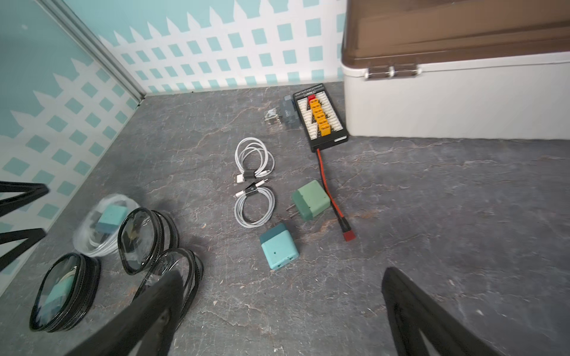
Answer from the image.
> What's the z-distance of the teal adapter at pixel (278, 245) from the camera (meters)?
Roughly 0.268 m.
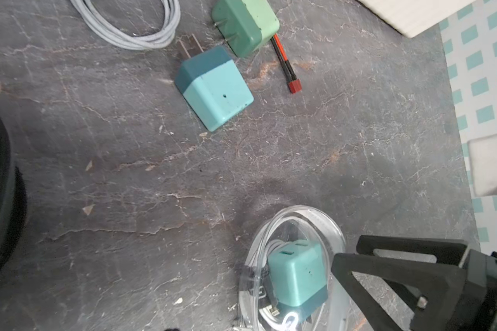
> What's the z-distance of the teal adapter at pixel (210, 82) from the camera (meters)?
Roughly 0.182 m.
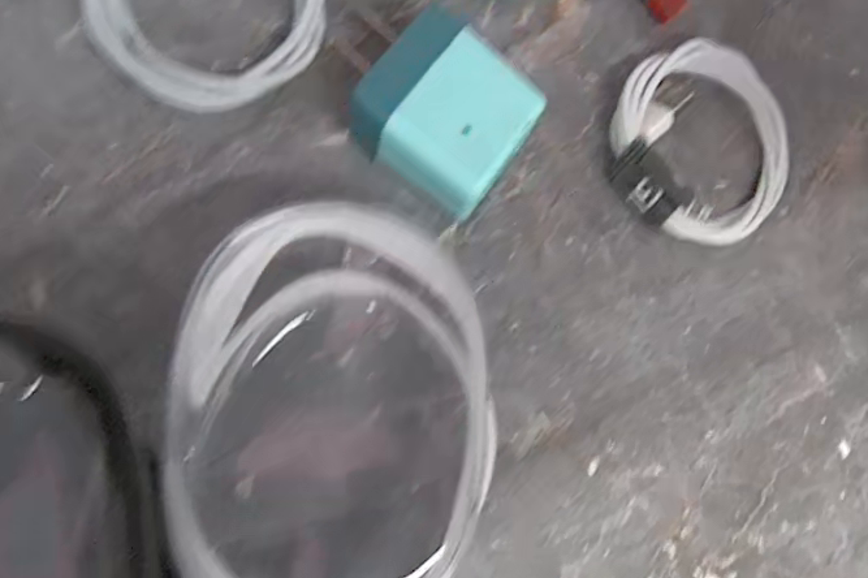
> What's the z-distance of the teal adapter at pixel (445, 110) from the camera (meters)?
Roughly 0.250 m.
